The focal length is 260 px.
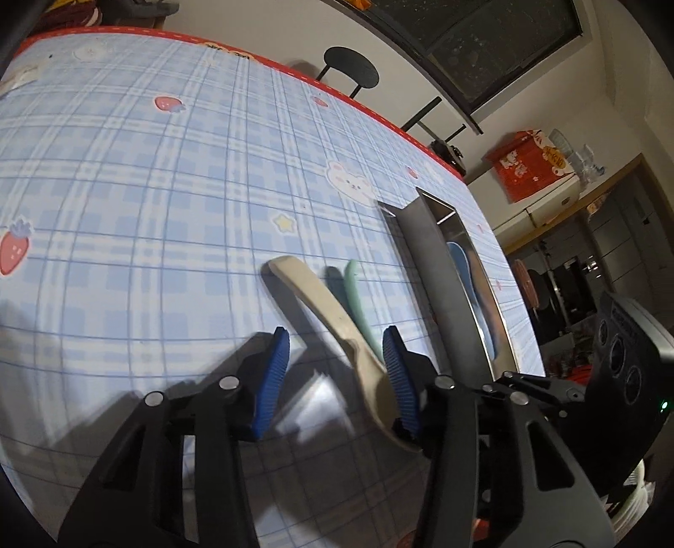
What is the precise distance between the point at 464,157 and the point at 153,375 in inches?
83.90

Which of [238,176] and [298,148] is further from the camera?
[298,148]

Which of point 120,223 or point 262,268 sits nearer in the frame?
point 120,223

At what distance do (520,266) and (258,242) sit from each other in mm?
1245

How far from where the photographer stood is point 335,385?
13.5cm

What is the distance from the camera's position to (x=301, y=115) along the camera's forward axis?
0.841 feet

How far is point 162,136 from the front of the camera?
0.130 m

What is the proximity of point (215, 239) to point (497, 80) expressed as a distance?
2.019 m

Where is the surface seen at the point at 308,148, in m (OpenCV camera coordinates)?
(-0.028, -0.118, 0.229)

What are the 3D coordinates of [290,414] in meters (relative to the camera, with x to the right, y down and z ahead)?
(-0.023, 0.069, 0.111)

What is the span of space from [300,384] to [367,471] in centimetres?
6.9

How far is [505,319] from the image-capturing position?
0.386 meters

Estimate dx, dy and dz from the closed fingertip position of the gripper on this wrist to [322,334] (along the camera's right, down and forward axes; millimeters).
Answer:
(-8, 1, 15)

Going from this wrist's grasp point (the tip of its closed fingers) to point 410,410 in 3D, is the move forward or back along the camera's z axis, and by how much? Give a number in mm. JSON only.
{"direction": "back", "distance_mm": 57}

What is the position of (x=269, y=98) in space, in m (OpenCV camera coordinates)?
(-0.075, -0.190, 0.235)

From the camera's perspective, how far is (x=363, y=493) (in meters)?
0.107

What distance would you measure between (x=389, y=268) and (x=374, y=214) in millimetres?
59

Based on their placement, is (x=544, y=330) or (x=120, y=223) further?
(x=544, y=330)

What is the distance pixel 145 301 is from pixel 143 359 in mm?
26

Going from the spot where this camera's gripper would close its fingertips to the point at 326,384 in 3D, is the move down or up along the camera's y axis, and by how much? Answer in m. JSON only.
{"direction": "down", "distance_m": 0.026}

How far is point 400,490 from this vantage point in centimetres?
12.1

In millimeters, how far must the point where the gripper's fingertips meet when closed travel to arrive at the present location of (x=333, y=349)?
19

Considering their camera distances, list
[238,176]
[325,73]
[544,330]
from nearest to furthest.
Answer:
1. [238,176]
2. [325,73]
3. [544,330]

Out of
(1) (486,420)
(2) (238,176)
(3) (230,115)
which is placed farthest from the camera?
(3) (230,115)

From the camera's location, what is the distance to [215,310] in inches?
4.45

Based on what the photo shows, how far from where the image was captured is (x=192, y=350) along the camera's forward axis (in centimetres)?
9.8

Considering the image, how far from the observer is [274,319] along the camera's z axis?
131mm
